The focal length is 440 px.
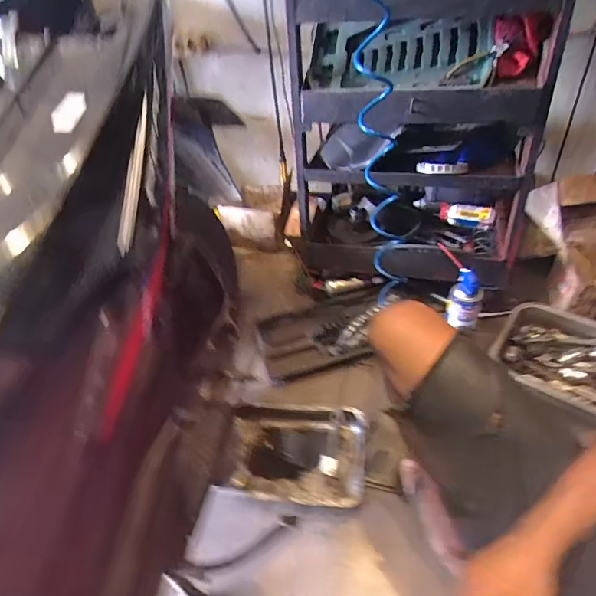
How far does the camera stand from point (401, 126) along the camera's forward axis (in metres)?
0.95

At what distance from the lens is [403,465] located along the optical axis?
0.86 meters

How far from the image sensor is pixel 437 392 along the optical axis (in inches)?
21.54

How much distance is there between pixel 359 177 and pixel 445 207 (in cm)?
39.9

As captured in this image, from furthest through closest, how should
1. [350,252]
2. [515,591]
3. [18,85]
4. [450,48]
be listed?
[350,252], [450,48], [515,591], [18,85]

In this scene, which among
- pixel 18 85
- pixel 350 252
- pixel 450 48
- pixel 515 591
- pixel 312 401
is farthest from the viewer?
pixel 350 252

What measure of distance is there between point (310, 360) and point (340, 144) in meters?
0.56

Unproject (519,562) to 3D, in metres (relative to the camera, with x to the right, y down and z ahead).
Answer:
(0.222, 0.265, 0.437)

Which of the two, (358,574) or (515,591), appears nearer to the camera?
(515,591)

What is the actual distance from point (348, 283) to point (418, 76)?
0.57 meters

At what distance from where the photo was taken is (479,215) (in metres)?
1.28

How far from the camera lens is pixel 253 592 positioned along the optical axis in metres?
0.76

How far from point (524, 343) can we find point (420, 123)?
0.60 meters

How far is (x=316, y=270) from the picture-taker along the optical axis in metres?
1.27

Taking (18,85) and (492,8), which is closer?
(18,85)

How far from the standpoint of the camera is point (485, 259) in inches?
44.05

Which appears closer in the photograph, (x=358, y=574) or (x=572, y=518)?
(x=572, y=518)

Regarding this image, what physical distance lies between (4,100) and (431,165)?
2.790 feet

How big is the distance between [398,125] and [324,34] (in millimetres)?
286

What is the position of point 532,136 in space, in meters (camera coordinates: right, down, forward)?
(0.488, -0.336, 0.908)

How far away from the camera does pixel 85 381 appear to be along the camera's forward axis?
54.4 centimetres

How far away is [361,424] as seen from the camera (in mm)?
946

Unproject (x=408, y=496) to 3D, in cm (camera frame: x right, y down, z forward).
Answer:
(21.1, 37.9, 83.0)
